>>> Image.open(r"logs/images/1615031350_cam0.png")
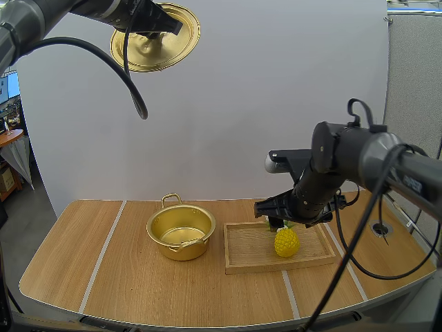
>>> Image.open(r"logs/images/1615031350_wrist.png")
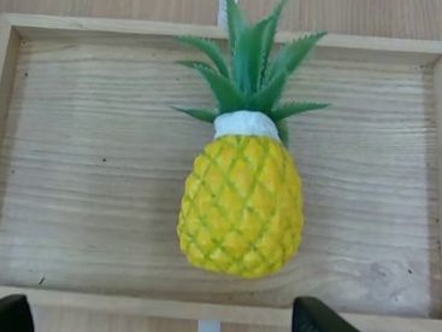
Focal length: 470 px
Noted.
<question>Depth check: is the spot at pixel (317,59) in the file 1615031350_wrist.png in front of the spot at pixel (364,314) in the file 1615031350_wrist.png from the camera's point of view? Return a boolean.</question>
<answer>false</answer>
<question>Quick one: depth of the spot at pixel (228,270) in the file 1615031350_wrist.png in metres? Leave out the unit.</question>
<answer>0.198</answer>
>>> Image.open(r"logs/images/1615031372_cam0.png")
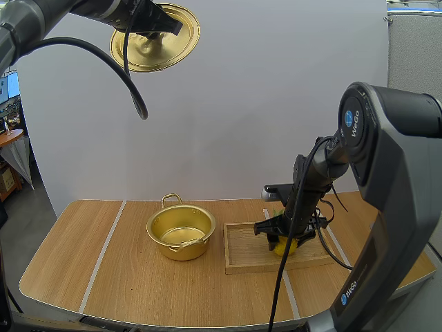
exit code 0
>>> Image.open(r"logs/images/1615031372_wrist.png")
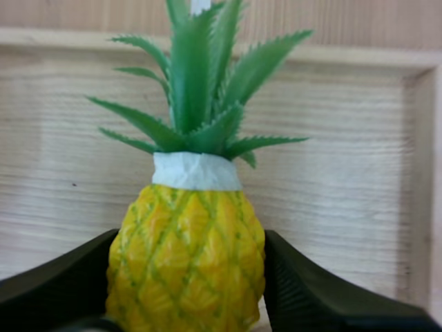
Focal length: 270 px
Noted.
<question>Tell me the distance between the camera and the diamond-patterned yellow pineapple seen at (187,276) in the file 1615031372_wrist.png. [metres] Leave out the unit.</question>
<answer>0.079</answer>
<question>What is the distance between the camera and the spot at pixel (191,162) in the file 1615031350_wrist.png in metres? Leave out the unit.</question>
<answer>0.260</answer>
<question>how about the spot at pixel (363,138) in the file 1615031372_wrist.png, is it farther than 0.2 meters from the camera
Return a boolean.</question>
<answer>false</answer>
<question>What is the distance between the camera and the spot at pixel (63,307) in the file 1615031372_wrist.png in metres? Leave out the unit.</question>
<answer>0.077</answer>
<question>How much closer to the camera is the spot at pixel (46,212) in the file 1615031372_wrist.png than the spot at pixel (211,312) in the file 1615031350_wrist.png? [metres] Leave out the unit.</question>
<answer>0.075</answer>
